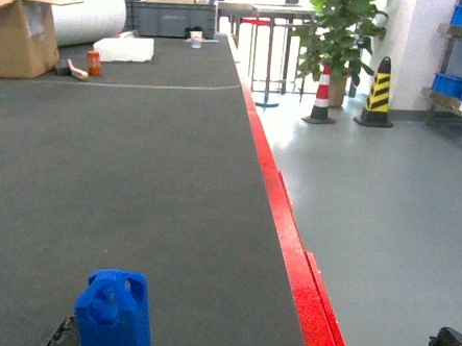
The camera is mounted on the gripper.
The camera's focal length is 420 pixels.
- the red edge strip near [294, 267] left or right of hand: Right
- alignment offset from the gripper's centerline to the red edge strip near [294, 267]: 0.092 meters right and 0.228 meters down
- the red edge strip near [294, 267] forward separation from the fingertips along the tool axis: 0.334 meters
